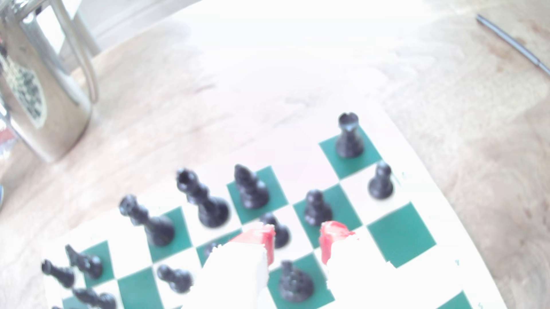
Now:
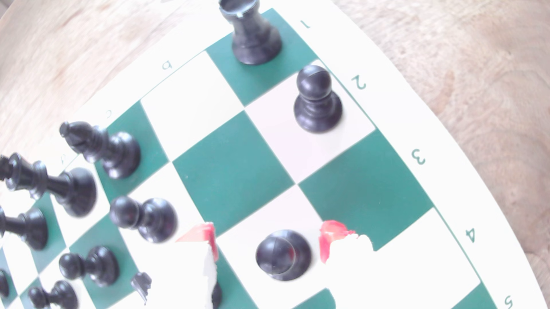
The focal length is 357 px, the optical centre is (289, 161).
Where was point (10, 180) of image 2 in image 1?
[184, 186]
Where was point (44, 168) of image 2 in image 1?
[206, 187]
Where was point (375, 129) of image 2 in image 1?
[409, 201]
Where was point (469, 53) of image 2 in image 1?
[470, 162]
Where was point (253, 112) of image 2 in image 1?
[344, 184]
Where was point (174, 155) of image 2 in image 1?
[293, 201]
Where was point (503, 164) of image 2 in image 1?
[480, 226]
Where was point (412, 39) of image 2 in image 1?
[437, 153]
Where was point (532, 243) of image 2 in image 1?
[498, 272]
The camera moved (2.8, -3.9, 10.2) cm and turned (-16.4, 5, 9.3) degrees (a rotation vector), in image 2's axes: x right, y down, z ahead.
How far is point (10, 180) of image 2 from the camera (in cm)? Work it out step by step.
Match in image 1: (184, 186)
Lens distortion: too large to triangulate
Depth ≈ 9.3 cm
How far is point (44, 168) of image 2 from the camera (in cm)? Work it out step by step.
Match in image 1: (206, 187)
Lens distortion: too large to triangulate
Depth ≈ 11.2 cm
